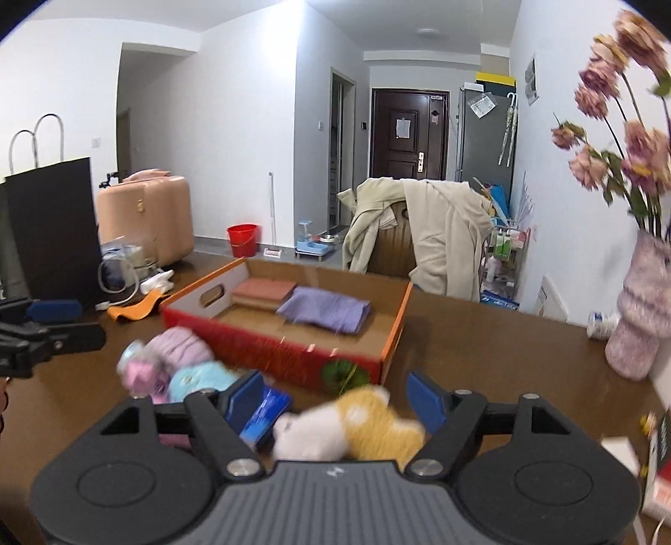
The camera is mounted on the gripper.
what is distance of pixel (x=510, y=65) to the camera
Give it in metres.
2.172 m
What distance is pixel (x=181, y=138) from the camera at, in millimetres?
2993 mm
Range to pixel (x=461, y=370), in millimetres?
403 mm
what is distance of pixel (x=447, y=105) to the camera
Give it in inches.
143.0 in
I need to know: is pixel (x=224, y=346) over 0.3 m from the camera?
Yes
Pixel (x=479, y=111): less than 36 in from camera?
No
